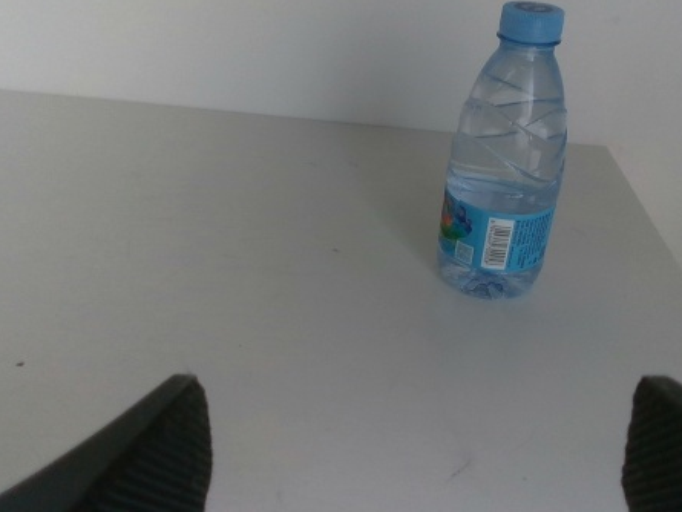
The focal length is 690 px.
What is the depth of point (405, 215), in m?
0.50
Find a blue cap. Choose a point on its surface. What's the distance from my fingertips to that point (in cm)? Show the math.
Where the fingertips would meet: pixel (424, 419), depth ≈ 11.9 cm
Blue cap: pixel (531, 26), depth ≈ 34.7 cm
Ahead = object depth − fingertip depth = 34.7 − 11.9 = 22.8 cm
Right of the fingertips ≈ 6.6 cm
Down from the fingertips ≈ -13.5 cm
Total distance = √(ahead² + right² + down²) = √(22.8² + 6.6² + (-13.5)²) = 27.3 cm
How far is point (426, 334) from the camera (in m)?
0.39
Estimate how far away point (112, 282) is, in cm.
40.3
